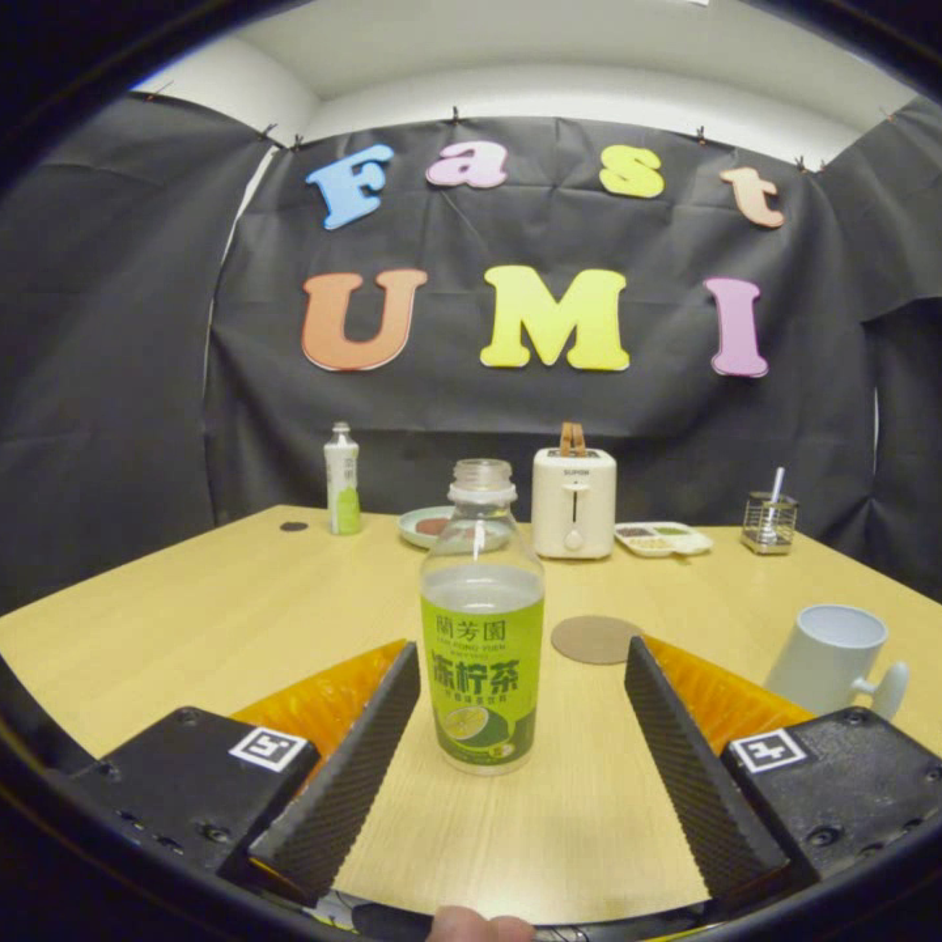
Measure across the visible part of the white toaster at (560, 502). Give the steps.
Physical span ~ 12.2 cm
Edges: (531, 502), (615, 504)
Span in the image = sqrt((615 - 531)**2 + (504 - 502)**2) = 84 px
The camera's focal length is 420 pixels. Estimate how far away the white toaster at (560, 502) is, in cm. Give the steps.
Distance from the camera = focal length * physical span / span in the image = 420 * 12.2 / 84 = 61.0 cm
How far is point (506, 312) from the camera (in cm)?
90.3
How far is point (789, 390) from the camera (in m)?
0.919
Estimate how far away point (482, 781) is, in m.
0.178
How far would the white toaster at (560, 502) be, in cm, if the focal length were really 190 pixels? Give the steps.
Distance from the camera = focal length * physical span / span in the image = 190 * 12.2 / 84 = 27.6 cm
